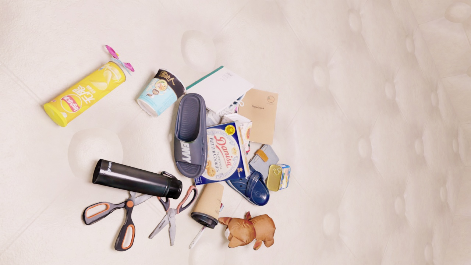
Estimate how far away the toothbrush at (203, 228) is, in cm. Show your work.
Opposite edges: (222, 204), (189, 248)
Actual size parallel to the image plane ~ 18.5 cm
Apparent size = sqrt((222 - 189)**2 + (248 - 204)**2) = 55 px
Focal length ~ 340 px
Distance from the camera = focal length * actual size / apparent size = 340 * 18.5 / 55 = 114.4 cm
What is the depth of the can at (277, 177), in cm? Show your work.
Opposite edges: (277, 164), (277, 191)
Actual size parallel to the image plane ~ 10.5 cm
Apparent size = 191 - 164 = 27 px
Distance from the camera = focal length * actual size / apparent size = 340 * 10.5 / 27 = 132.2 cm
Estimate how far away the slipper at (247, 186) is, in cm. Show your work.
Opposite edges: (230, 180), (263, 205)
Actual size parallel to the image plane ~ 14.9 cm
Apparent size = sqrt((263 - 230)**2 + (205 - 180)**2) = 41 px
Distance from the camera = focal length * actual size / apparent size = 340 * 14.9 / 41 = 123.6 cm
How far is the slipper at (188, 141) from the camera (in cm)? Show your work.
Opposite edges: (190, 93), (190, 178)
Actual size parallel to the image plane ~ 26.2 cm
Apparent size = 178 - 93 = 85 px
Distance from the camera = focal length * actual size / apparent size = 340 * 26.2 / 85 = 104.8 cm
